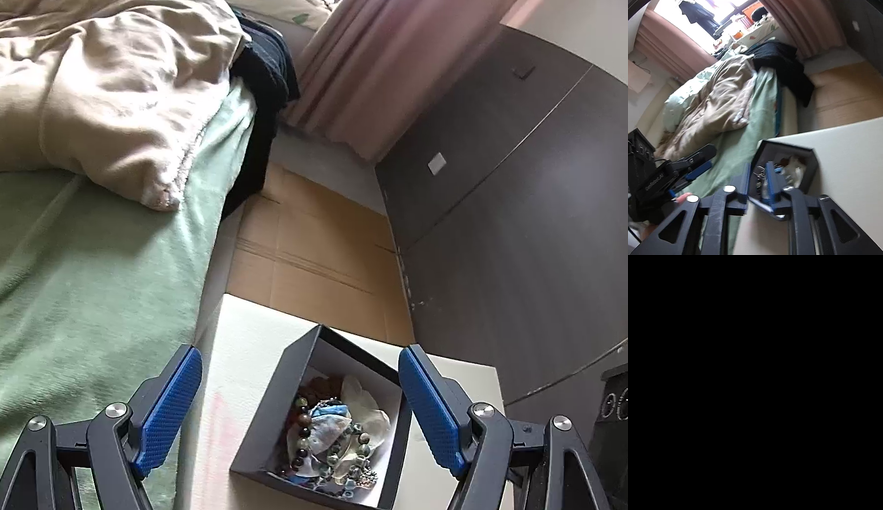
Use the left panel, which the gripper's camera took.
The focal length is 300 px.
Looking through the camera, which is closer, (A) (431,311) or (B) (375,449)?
(B) (375,449)

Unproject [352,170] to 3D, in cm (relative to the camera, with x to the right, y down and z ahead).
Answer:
(20.9, -44.8, 156.4)

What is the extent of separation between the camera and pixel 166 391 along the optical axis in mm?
81

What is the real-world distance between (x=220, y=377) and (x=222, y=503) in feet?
0.318

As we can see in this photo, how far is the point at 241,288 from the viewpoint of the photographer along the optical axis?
0.796m

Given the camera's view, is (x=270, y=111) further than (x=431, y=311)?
No

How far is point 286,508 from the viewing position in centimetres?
16.4

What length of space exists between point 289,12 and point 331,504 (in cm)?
160.1

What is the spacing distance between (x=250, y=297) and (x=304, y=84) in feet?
3.353

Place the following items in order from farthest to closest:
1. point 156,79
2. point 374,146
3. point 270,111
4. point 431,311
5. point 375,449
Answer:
point 374,146 > point 431,311 > point 270,111 > point 156,79 > point 375,449

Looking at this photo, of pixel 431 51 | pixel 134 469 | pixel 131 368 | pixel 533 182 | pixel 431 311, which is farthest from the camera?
pixel 431 51

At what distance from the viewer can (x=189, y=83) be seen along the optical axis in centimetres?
38.9

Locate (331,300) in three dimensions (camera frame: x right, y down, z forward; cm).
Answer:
(5.4, 14.1, 93.7)

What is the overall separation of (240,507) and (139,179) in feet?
0.890

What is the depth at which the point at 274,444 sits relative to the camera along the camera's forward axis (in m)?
0.141

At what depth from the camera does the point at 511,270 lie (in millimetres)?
772

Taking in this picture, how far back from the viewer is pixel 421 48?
1106 millimetres

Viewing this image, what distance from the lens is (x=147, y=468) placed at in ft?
0.186

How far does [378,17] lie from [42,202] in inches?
54.16

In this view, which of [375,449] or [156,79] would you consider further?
[156,79]

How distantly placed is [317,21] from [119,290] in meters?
1.448

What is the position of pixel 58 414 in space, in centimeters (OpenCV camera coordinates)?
(-16.1, 10.0, 12.0)

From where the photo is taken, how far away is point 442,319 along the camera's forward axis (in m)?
0.958
